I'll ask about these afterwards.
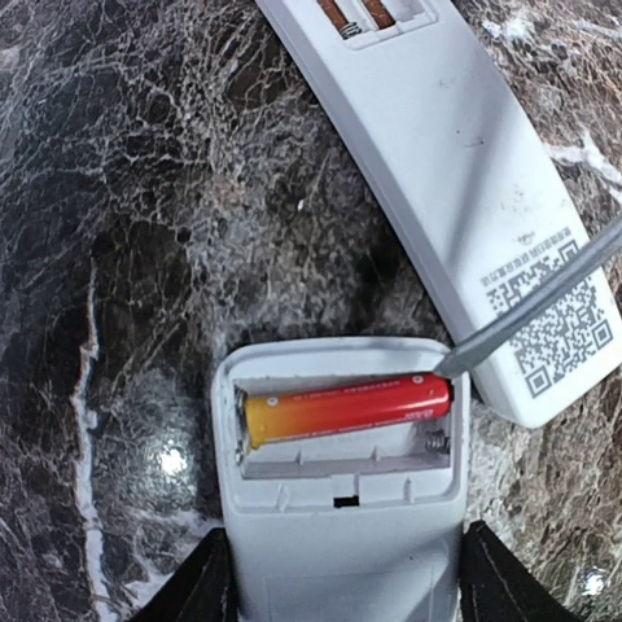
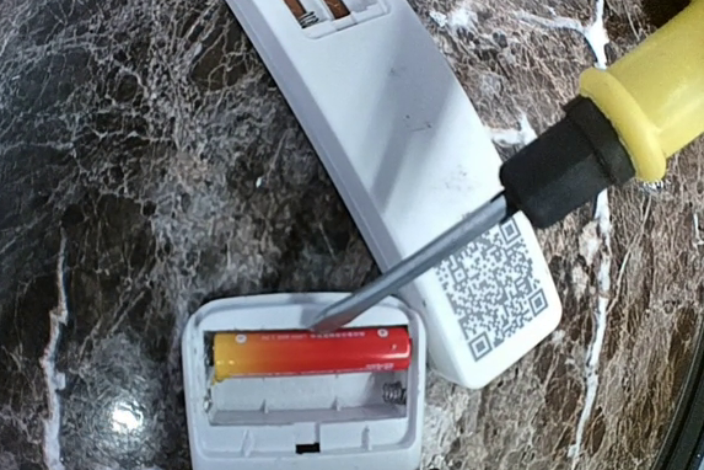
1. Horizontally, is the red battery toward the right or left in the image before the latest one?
Right
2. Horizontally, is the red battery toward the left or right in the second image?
Left
